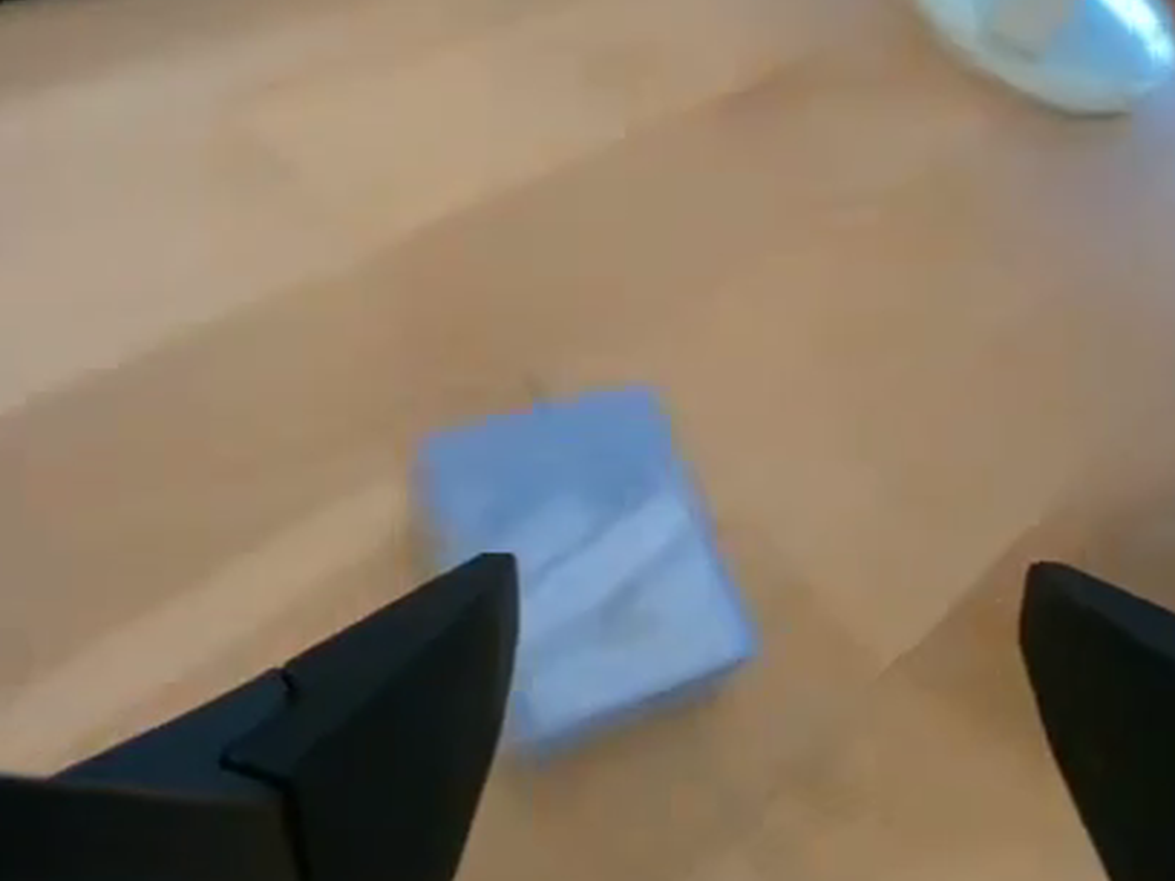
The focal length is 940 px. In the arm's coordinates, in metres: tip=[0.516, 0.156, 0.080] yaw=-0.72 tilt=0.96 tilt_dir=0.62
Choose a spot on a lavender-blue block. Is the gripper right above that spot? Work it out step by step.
Lavender-blue block: at (588, 562)
Spot straight below the gripper: (647, 716)
Gap right in the picture ≈ -0.012 m
Gap up in the picture ≈ 0.024 m
Picture right, in the arm's axes = (cos(yaw), sin(yaw)) = (cos(-0.72), sin(-0.72)) = (0.752, -0.659)
Picture up, in the arm's axes = (-sin(yaw), cos(yaw)) = (0.659, 0.752)
Move = gap right × picture right + gap up × picture up = -0.012 × (0.752, -0.659) + 0.024 × (0.659, 0.752) = (0.007, 0.026) m
New position = tip + move = (0.516, 0.156) + (0.007, 0.026) = (0.523, 0.182) m
Distance to move = √(0.007² + 0.026²) = 0.027 m
Lined up (within 0.02 m)? 0.027 ≥ 0.02, so no
